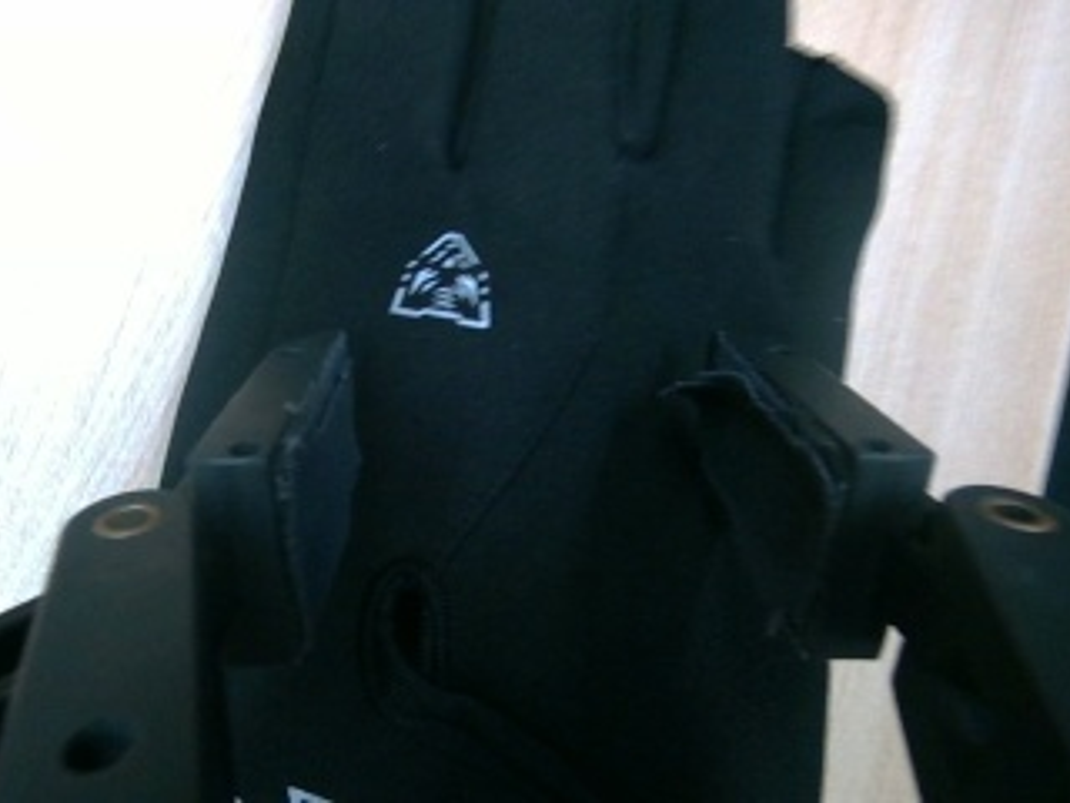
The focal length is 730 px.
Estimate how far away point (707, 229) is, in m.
0.11
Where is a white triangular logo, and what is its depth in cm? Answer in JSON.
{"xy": [446, 282], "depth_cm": 10.4}
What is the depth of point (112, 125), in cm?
13.0
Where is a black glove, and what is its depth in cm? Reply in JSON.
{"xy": [576, 202], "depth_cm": 10.8}
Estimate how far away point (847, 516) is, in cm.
7.2
